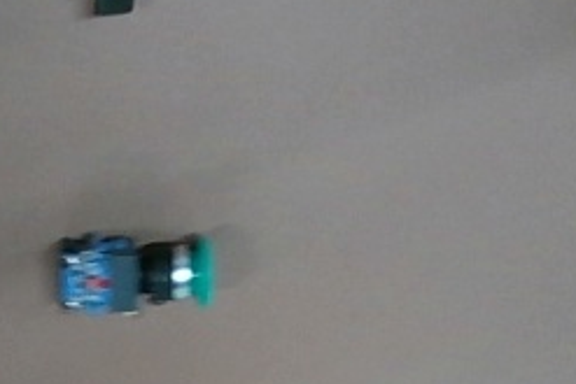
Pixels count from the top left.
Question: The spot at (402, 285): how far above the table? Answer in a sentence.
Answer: Its height is 0.000 m.

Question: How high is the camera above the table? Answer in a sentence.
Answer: It's 0.449 m up.

